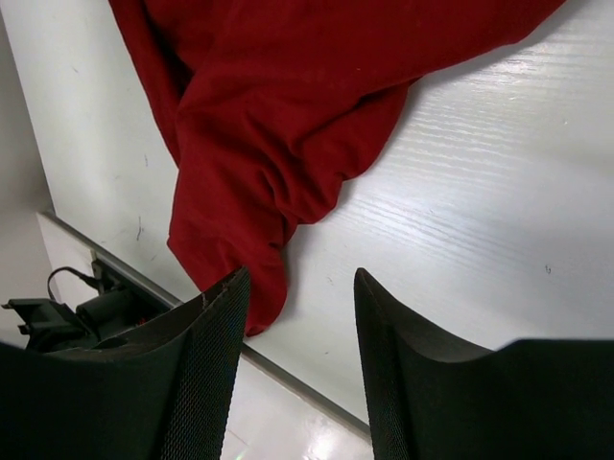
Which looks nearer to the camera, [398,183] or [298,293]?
[398,183]

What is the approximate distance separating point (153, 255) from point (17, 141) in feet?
1.17

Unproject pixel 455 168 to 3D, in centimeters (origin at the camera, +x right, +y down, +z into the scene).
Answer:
(7.7, -3.3, 20.7)

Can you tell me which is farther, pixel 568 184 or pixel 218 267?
pixel 218 267

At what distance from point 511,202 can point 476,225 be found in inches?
0.90

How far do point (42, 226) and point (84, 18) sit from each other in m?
0.43

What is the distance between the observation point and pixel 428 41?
164 millimetres

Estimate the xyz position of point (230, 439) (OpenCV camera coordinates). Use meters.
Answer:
(-0.110, 0.276, 0.485)

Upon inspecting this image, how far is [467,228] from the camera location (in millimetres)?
214

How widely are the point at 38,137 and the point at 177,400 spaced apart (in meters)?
0.64

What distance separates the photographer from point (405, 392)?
64 millimetres

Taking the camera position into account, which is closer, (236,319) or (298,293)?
(236,319)

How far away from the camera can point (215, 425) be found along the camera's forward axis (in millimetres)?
101

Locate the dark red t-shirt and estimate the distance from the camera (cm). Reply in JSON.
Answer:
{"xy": [289, 115], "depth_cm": 23.5}

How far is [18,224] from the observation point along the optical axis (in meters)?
0.64

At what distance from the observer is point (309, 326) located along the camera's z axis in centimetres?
32.6

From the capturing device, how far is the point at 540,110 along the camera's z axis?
0.17 metres

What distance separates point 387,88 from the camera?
19.8 cm
